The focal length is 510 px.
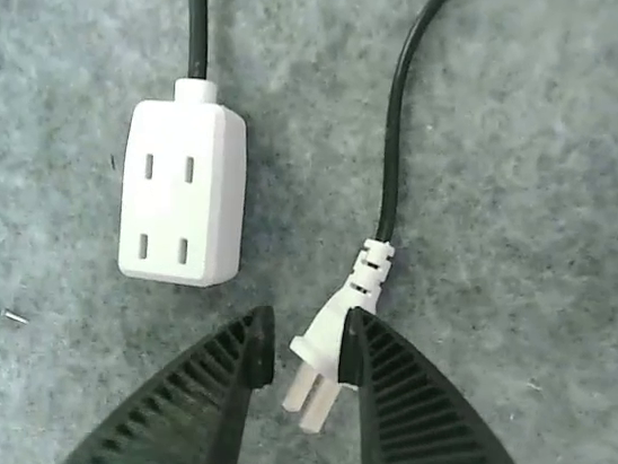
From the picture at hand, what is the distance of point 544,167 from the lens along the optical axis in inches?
5.13

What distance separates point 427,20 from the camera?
13.6 cm

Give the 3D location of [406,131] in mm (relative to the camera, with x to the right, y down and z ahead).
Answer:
(27, -27, 139)

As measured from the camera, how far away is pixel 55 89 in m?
0.169

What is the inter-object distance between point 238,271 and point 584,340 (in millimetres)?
97

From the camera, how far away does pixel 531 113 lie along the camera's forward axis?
0.429 feet

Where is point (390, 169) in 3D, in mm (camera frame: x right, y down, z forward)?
(22, -17, 138)

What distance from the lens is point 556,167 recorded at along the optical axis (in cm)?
13.0

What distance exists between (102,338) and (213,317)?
0.133ft

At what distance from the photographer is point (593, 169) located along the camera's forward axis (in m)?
0.127

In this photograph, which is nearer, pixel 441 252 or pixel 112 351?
pixel 441 252

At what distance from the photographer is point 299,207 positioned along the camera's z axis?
14.8 cm

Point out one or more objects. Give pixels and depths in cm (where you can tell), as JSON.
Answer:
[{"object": "white outlet socket", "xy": [184, 193], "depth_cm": 13.6}, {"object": "loose white two-prong plug", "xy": [337, 331]}]

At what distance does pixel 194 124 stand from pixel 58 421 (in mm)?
114

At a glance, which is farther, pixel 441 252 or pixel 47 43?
pixel 47 43

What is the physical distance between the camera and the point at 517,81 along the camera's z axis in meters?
0.132

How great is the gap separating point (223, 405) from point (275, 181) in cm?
7.3

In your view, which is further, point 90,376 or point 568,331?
point 90,376
